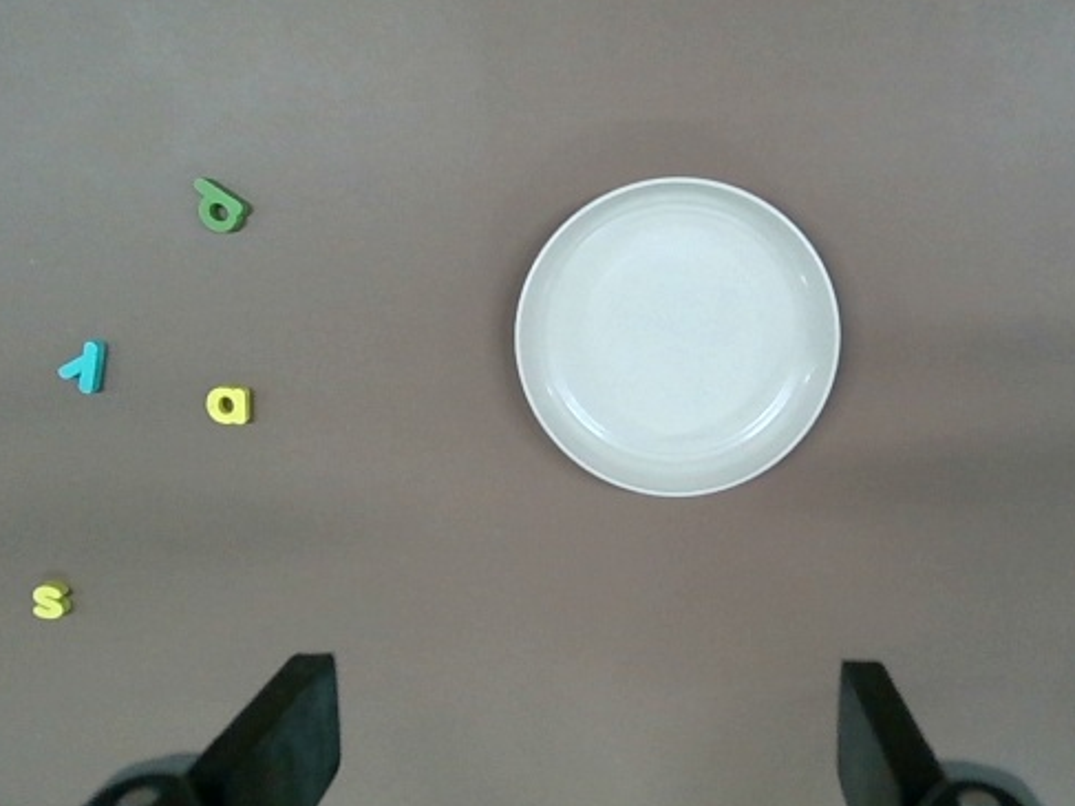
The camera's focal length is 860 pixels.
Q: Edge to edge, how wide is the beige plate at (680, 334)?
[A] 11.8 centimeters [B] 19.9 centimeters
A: [B] 19.9 centimeters
